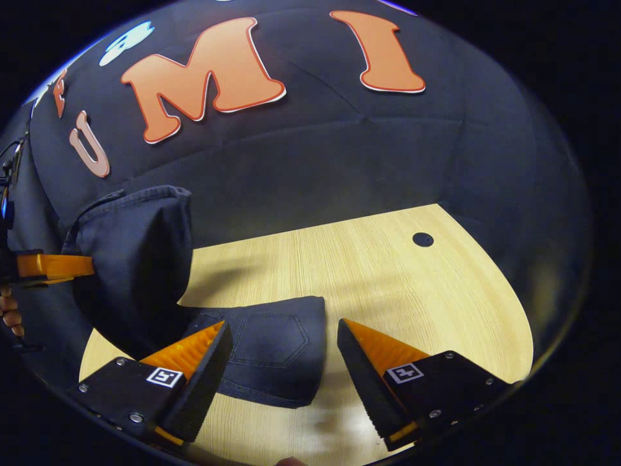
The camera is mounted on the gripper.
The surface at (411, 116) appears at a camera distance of 36 cm.
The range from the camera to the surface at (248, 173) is 44 cm.
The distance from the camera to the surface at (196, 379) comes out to 6 cm.
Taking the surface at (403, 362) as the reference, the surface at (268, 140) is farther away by 31 cm.
